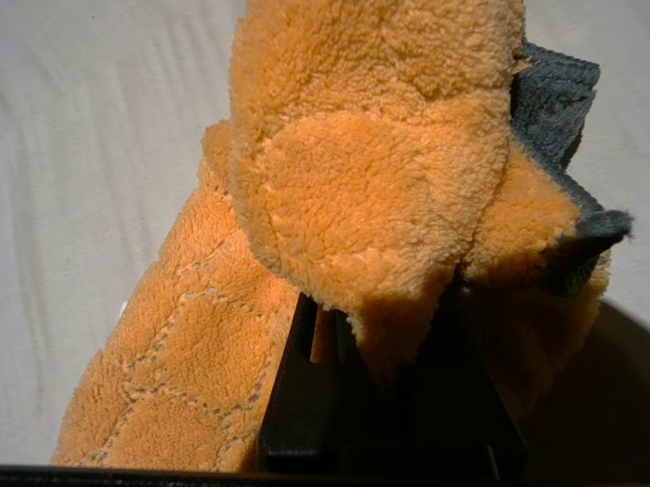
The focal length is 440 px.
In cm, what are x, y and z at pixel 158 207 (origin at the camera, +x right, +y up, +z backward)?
(-5.9, 1.3, -15.8)

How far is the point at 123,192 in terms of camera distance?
0.534 feet

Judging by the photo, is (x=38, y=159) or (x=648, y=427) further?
(x=38, y=159)

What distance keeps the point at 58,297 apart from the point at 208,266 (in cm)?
7.3

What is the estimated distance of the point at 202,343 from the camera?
0.125 m

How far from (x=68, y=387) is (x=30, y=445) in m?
0.025

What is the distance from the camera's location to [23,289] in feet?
0.545

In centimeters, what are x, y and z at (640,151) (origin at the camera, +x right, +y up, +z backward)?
(9.0, 2.6, -12.4)

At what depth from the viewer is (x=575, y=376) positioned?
4.72 inches

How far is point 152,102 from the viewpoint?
16.6 cm

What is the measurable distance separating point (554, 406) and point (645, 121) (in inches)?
3.36

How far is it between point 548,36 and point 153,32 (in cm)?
14.2

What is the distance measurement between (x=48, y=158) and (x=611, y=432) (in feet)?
0.695

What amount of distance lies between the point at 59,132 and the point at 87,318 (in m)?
0.076

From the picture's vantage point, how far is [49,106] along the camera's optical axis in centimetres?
17.8

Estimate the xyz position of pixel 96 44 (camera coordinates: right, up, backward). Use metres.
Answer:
(-0.092, 0.080, -0.178)

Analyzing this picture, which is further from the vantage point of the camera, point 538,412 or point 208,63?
point 208,63

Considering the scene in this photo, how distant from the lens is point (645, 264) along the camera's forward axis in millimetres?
119

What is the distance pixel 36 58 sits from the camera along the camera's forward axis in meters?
0.185

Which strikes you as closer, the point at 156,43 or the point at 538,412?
the point at 538,412

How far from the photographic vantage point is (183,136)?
16.1 centimetres
